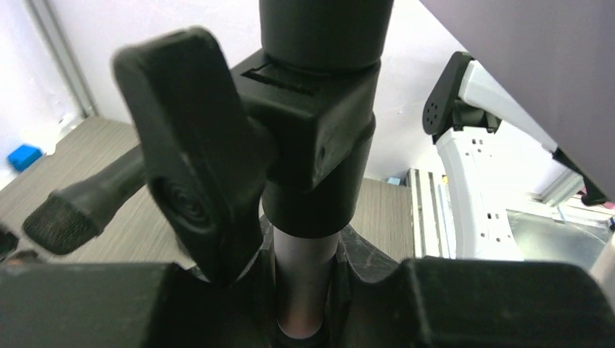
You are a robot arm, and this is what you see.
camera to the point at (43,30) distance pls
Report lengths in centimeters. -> Around 56.1 centimeters
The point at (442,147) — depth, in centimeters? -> Around 44.8 centimeters
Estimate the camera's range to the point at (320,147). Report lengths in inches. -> Around 2.4 inches
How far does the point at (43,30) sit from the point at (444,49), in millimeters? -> Around 699 millimeters
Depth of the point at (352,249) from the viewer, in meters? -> Around 0.091 meters
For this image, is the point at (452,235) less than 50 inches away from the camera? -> Yes
